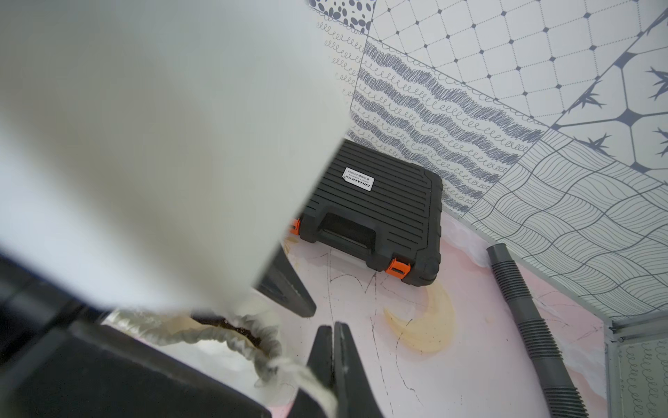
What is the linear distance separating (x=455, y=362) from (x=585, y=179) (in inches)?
15.72

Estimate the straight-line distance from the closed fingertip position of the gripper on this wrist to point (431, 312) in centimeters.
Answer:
44.4

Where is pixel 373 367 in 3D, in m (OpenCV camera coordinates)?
(0.071, 0.256, 0.392)

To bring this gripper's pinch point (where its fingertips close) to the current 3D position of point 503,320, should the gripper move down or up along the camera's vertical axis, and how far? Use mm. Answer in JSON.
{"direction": "down", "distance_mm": 172}

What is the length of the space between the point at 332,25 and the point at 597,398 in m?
0.901

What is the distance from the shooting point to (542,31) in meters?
0.374

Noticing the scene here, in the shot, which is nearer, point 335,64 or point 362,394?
point 362,394

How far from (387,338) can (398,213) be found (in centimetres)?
22.3

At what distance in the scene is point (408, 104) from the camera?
57.3 cm

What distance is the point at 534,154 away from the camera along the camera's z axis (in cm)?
46.5

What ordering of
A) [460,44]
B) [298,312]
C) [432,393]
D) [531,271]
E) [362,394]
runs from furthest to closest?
[531,271] > [460,44] > [432,393] > [298,312] > [362,394]

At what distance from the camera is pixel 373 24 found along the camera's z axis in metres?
0.529

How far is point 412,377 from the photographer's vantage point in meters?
0.393

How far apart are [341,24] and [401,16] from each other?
6.16 inches

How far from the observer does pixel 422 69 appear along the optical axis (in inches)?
20.12

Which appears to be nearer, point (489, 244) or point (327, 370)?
point (327, 370)

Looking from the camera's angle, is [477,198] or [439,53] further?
[477,198]

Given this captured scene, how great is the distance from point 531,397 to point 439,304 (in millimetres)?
190

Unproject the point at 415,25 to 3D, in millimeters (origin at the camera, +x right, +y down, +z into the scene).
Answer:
(174, -340, 479)

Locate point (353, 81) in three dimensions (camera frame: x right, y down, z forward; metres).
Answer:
(0.062, -0.309, 0.633)

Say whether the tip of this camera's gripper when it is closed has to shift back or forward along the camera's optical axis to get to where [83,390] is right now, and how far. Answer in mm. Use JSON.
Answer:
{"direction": "back", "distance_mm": 40}

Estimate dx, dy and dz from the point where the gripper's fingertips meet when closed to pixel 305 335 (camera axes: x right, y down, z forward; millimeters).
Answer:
(-44, 161, 307)

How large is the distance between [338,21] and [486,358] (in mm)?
748

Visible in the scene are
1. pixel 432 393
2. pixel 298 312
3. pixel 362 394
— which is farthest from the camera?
pixel 432 393

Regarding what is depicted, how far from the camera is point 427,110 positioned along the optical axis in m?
0.551

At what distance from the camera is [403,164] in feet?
1.924

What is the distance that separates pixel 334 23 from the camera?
0.583 meters
